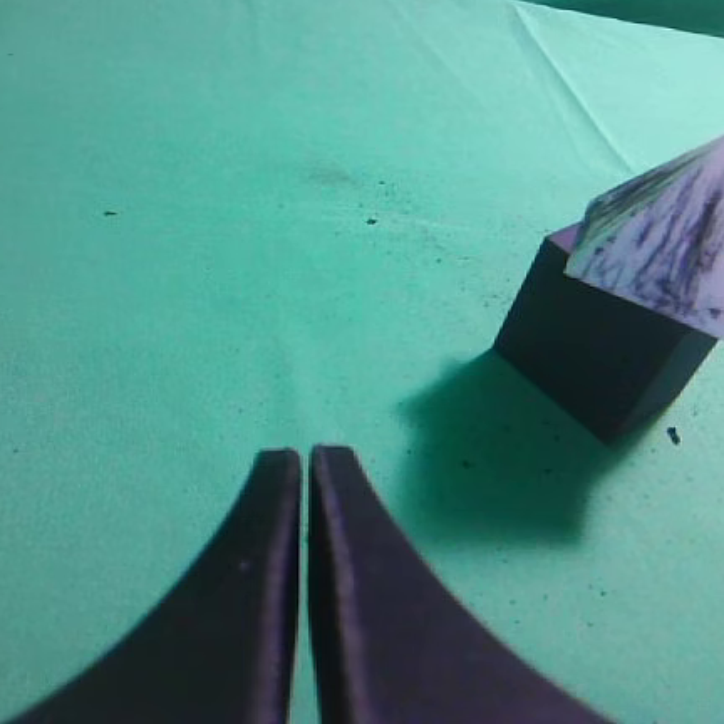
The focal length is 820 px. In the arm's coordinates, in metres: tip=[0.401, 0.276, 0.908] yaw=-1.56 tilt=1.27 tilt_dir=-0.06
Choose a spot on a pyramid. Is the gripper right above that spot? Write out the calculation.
Pyramid: pixel (672, 240)
Spot straight below the gripper: below the picture
Error right in the picture ~ 0.137 m
Error up in the picture ~ 0.159 m
Picture right, in the arm's axes = (cos(yaw), sin(yaw)) = (cos(-1.56), sin(-1.56)) = (0.011, -1.000)
Picture up, in the arm's axes = (-sin(yaw), cos(yaw)) = (1.000, 0.011)
Move = error right * picture right + error up * picture up = 0.137 * (0.011, -1.000) + 0.159 * (1.000, 0.011) = (0.161, -0.135) m
Target = tip + move = (0.401, 0.276) + (0.161, -0.135) = (0.562, 0.141) m
Distance to move = sqrt(0.161**2 + (-0.135)**2) = 0.210 m
Lined up (within 0.02 m)? 0.210 >= 0.02, so no
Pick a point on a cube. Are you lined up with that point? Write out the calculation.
Cube: pixel (597, 347)
Spot straight below the gripper: below the picture
Error right in the picture ~ 0.130 m
Error up in the picture ~ 0.155 m
Picture right, in the arm's axes = (cos(yaw), sin(yaw)) = (cos(-1.56), sin(-1.56)) = (0.011, -1.000)
Picture up, in the arm's axes = (-sin(yaw), cos(yaw)) = (1.000, 0.011)
Move = error right * picture right + error up * picture up = 0.130 * (0.011, -1.000) + 0.155 * (1.000, 0.011) = (0.156, -0.128) m
Target = tip + move = (0.401, 0.276) + (0.156, -0.128) = (0.557, 0.148) m
Distance to move = sqrt(0.156**2 + (-0.128)**2) = 0.202 m
Lined up (within 0.02 m)? 0.202 >= 0.02, so no
